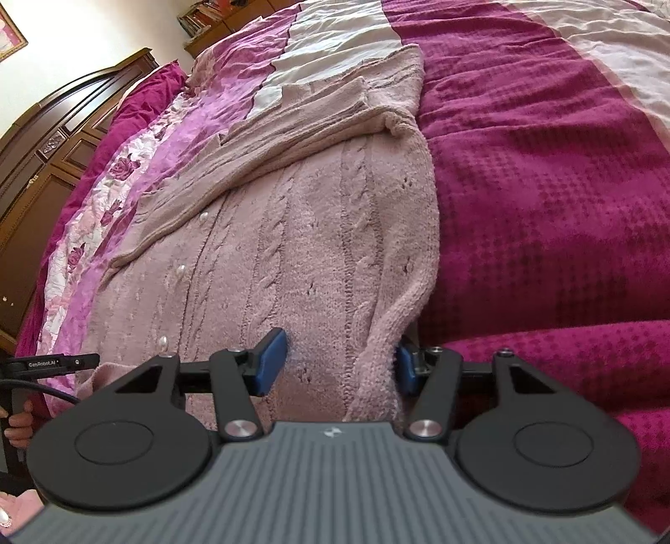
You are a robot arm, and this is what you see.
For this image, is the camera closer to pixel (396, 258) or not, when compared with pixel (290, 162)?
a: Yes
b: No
a
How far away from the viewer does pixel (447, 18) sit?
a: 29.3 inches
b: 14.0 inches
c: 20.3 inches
b
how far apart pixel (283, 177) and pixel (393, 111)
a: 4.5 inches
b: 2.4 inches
a
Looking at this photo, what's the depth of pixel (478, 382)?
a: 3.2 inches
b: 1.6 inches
a
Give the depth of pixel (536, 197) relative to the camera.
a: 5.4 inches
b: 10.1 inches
a
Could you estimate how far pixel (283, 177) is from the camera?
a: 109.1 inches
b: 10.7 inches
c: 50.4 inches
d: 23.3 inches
b
